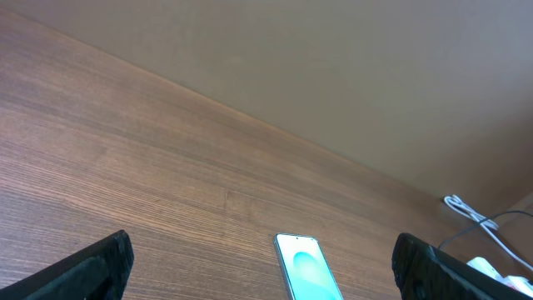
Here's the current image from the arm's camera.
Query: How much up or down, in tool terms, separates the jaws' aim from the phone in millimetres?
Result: To bring the jaws onto the phone vertically in the wrist view, the gripper should travel 204 mm down.
